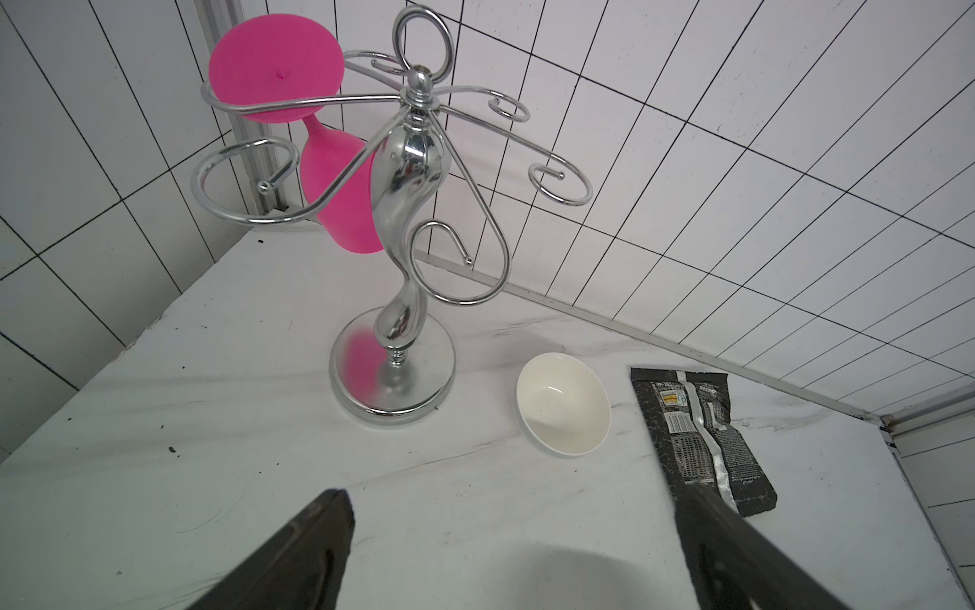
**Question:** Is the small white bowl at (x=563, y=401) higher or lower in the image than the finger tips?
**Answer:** Higher

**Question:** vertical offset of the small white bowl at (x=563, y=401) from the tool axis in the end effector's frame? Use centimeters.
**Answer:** 21 centimeters down

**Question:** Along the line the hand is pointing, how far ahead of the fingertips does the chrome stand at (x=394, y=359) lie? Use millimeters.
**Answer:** About 268 millimeters

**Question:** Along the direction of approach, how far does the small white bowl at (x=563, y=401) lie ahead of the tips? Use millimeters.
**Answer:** About 282 millimeters

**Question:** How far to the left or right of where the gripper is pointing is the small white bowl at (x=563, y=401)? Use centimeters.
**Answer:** 8 centimeters to the right

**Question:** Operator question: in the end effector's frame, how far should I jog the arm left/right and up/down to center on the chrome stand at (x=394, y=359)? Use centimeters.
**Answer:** 13 centimeters to the left, 14 centimeters down

